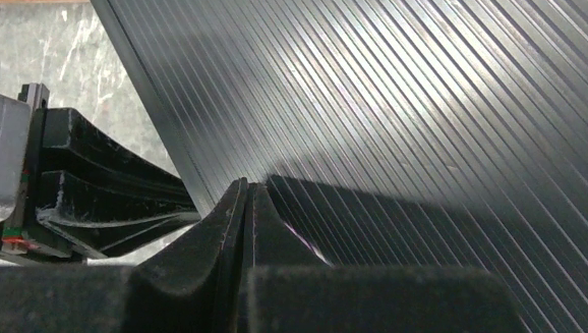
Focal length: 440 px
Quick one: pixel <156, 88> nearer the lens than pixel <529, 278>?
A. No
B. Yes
A. No
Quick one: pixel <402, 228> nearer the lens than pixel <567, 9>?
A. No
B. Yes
A. No
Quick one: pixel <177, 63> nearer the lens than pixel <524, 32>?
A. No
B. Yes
A. No
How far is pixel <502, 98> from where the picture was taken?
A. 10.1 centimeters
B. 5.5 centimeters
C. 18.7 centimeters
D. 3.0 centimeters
A. 10.1 centimeters
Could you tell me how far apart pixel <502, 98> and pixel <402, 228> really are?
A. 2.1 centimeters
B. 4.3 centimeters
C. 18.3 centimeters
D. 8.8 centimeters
B. 4.3 centimeters
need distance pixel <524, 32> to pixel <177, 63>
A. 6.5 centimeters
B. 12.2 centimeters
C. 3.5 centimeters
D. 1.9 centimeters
B. 12.2 centimeters
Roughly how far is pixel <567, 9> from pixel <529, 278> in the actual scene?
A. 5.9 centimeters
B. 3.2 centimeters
A. 5.9 centimeters
